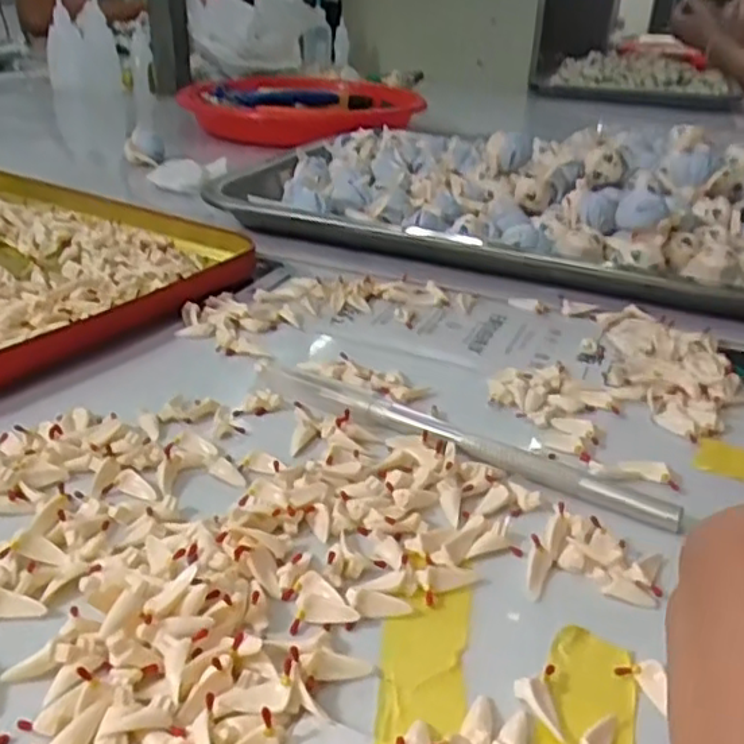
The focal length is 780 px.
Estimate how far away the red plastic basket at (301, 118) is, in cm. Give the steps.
Edges: (177, 103), (426, 103)
Physical span across the line of sight ≈ 22.7 cm
Apparent span = 426 - 177 = 249 px
Depth = focal length * physical span / apparent span = 780 * 22.7 / 249 = 71.1 cm
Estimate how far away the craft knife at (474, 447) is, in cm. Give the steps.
Edges: (262, 370), (684, 519)
Physical span across the line of sight ≈ 14.7 cm
Apparent span = sqrt((684 - 262)^2 + (519 - 370)^2) = 448 px
Depth = focal length * physical span / apparent span = 780 * 14.7 / 448 = 25.6 cm
